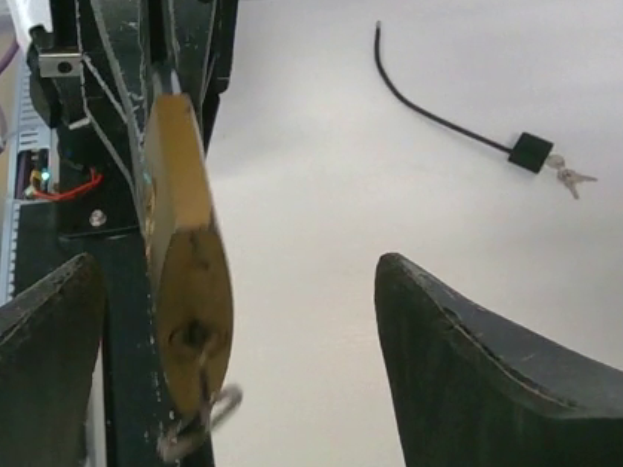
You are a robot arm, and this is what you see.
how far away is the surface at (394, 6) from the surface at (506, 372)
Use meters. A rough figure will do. About 0.76 metres.
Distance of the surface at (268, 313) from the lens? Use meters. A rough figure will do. Close to 0.51 metres.
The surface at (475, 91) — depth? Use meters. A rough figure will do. 0.69 metres or so.
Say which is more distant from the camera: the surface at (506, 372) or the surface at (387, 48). I'd go with the surface at (387, 48).
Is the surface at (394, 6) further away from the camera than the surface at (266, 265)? yes
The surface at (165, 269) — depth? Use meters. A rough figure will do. The surface at (165, 269) sits about 0.13 metres away.
